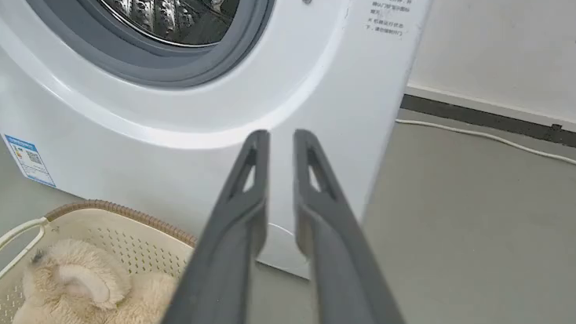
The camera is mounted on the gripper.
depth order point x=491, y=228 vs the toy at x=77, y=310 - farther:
Point x=491, y=228
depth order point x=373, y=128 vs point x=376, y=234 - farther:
Point x=376, y=234
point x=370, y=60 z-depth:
329 mm
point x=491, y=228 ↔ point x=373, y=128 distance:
492 mm
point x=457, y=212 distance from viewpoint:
761 mm
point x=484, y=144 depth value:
894 mm
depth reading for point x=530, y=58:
795 mm
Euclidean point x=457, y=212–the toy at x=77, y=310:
649 mm
